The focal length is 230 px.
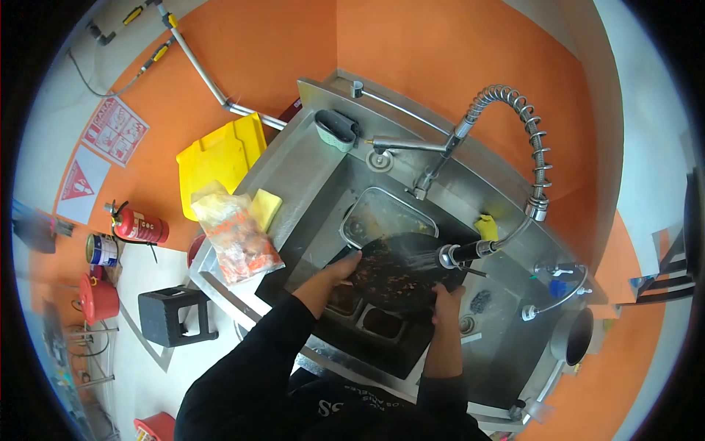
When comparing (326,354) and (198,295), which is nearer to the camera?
(326,354)

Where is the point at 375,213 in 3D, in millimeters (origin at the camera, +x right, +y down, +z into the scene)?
(64, -36, 799)

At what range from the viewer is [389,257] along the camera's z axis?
2.247 ft

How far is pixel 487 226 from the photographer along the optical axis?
605mm

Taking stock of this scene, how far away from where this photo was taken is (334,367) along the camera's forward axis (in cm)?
51.7

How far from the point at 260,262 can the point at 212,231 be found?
165mm

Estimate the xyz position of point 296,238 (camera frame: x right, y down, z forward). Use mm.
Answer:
(-248, 57, 883)

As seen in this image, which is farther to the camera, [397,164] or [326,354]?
[397,164]

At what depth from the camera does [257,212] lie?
0.587m

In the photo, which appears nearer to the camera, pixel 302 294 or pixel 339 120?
pixel 302 294

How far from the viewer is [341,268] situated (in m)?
0.566

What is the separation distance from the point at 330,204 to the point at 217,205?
1.560 ft

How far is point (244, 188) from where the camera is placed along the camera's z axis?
1.987ft

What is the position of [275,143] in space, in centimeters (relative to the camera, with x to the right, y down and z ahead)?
(-25.9, -25.5, 64.4)

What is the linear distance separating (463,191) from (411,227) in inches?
9.02

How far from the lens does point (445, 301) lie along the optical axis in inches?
17.53

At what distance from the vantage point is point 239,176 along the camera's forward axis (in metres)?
0.761

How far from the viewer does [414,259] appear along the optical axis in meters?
0.619

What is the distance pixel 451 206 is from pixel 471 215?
0.241 feet

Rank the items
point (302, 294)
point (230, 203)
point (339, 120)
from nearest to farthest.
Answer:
point (302, 294), point (230, 203), point (339, 120)

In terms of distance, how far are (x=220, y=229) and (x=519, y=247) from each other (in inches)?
38.34

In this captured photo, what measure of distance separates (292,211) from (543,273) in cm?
88.8

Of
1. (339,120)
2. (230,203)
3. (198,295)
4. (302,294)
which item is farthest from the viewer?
(198,295)
